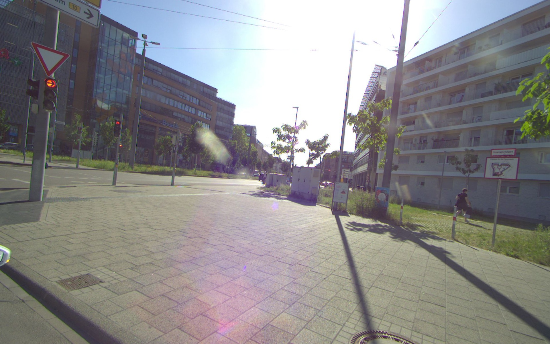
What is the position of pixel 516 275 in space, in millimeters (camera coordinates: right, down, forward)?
(4465, 1710, 5256)

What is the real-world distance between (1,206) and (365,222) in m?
10.4

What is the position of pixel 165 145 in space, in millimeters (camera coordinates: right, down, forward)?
(-20424, -6079, 52114)

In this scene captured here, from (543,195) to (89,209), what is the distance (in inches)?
1463

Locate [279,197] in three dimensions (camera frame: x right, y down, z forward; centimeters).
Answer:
(19, 101, 1703)

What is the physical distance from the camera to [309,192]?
54.0ft

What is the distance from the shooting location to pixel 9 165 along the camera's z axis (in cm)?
1792

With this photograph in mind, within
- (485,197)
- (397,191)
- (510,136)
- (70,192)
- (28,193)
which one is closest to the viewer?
(28,193)

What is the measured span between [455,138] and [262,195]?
3190 cm

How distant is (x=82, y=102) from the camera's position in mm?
60806

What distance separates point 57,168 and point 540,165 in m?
42.0

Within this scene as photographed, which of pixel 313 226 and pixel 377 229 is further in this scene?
pixel 377 229

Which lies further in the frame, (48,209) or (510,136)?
(510,136)

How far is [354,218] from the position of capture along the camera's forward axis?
35.4 ft

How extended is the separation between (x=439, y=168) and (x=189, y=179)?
3228cm

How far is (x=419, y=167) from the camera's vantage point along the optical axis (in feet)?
135

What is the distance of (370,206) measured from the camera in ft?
39.2

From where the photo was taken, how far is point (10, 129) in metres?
47.9

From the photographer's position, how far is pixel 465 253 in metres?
6.52

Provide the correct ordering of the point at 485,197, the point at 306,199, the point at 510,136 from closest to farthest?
the point at 306,199, the point at 510,136, the point at 485,197

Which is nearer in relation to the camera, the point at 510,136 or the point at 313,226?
the point at 313,226

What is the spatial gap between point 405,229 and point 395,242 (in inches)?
109

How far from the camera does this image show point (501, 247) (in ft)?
25.6
